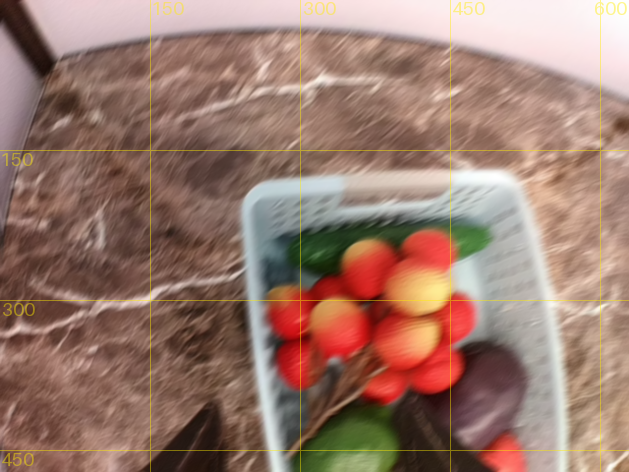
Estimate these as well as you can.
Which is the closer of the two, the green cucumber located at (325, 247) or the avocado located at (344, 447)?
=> the avocado
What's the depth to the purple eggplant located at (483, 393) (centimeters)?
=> approx. 19.2 cm
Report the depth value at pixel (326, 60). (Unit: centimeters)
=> approx. 35.3 cm
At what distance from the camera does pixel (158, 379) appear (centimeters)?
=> approx. 23.8 cm
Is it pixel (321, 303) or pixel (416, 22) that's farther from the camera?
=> pixel (416, 22)
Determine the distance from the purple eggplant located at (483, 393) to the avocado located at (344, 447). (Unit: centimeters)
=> approx. 10.0 cm
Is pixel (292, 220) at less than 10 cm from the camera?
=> no
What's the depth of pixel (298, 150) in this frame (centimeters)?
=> approx. 31.1 cm
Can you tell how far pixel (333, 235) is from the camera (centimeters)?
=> approx. 25.1 cm
